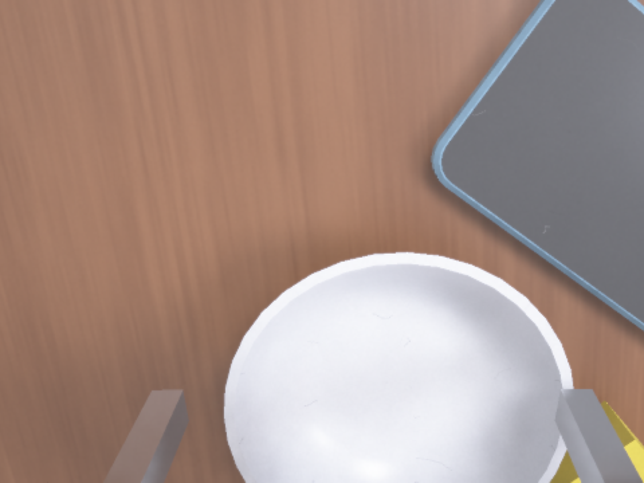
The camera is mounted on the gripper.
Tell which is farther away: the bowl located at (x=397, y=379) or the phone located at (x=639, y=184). bowl
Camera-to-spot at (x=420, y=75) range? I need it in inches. 6.1
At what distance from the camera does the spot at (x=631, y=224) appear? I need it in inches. 6.1
